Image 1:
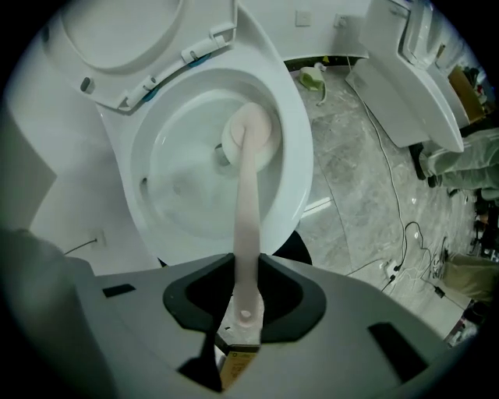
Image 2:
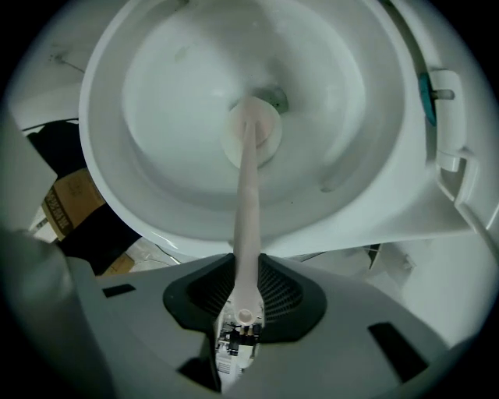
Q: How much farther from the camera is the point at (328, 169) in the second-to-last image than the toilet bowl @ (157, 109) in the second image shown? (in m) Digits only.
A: 0.340
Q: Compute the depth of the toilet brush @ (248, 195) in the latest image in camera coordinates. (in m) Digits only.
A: 0.119
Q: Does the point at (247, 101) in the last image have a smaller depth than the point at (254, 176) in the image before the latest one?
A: No
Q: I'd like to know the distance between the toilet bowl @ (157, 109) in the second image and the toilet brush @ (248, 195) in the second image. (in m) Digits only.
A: 0.204
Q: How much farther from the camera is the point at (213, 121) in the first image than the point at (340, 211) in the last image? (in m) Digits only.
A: 0.199
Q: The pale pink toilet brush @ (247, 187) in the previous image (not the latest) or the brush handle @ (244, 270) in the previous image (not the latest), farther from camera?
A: pale pink toilet brush
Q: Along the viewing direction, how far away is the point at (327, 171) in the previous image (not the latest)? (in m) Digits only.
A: 0.474
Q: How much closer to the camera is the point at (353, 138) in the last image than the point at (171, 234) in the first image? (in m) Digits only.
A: 0.107
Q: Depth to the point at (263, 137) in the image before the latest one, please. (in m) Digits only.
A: 0.165
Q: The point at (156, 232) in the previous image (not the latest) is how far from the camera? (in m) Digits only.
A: 0.181
